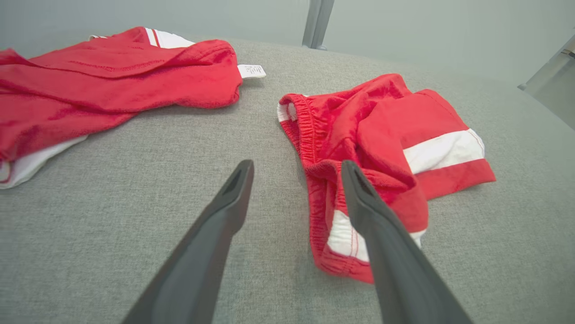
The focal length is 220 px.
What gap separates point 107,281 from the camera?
0.140 metres

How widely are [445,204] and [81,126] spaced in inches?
13.89

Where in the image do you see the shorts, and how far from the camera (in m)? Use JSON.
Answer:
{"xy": [387, 130], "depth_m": 0.196}

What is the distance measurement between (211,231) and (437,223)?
0.728ft

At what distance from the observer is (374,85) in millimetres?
254

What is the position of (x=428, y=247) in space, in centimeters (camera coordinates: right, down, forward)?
(12.6, 8.4, 19.2)

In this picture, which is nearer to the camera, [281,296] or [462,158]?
[281,296]

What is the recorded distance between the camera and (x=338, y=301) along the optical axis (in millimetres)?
160

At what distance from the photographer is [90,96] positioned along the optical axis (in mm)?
198

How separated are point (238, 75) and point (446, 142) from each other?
9.52 inches

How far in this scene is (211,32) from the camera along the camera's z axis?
64.9cm

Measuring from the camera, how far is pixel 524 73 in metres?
0.858

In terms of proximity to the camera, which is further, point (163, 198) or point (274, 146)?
point (274, 146)

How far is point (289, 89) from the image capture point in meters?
0.293

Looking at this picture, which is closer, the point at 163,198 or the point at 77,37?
the point at 163,198

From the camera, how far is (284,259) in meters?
0.168

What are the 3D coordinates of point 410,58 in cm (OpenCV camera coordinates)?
(44.5, -34.8, 78.6)

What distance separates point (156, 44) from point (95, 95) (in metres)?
0.131
